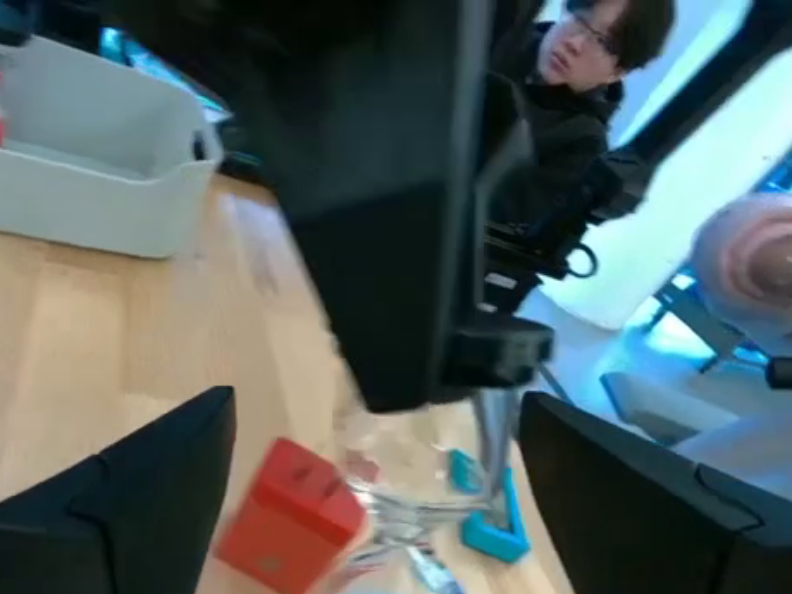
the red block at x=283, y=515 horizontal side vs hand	Left.
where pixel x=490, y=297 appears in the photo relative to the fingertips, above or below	Above.
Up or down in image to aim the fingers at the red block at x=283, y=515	Down.
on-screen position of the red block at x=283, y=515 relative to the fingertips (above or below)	Below.
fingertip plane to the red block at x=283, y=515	78 millimetres.
